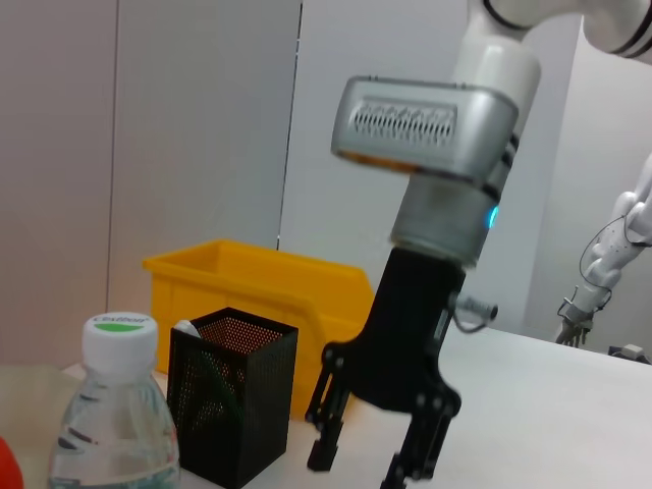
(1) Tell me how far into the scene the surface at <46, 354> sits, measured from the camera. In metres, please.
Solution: Somewhere near 0.59 metres.
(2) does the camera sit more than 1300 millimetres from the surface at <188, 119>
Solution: No
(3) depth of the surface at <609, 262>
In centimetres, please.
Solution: It's 191 centimetres away.
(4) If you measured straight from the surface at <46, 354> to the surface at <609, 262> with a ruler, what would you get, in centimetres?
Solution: Estimated: 174 centimetres.
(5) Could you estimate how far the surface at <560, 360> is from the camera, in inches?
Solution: Its depth is about 32 inches.
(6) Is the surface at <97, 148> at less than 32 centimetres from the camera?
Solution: No
